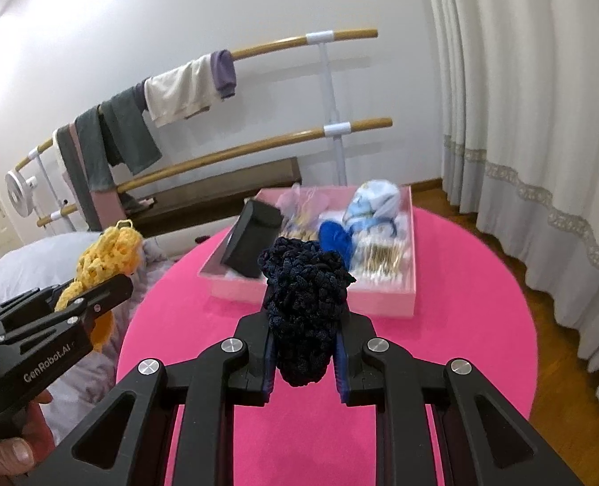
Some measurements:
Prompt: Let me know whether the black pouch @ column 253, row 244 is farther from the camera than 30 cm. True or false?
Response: True

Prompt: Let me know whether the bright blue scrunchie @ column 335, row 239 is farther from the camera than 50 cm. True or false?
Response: False

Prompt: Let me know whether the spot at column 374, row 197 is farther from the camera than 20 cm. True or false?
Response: True

